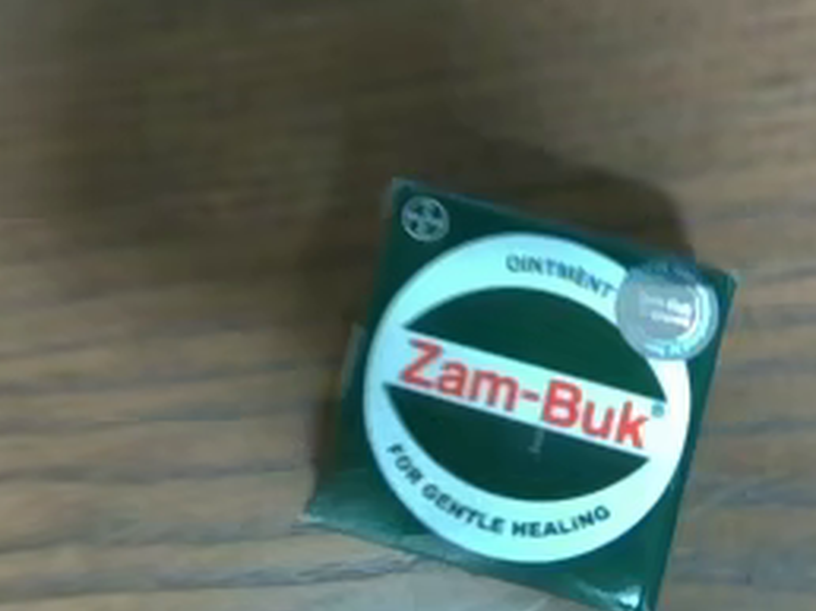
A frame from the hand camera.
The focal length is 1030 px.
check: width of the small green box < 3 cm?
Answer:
no
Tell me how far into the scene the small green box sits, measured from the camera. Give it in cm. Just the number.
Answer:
17.6
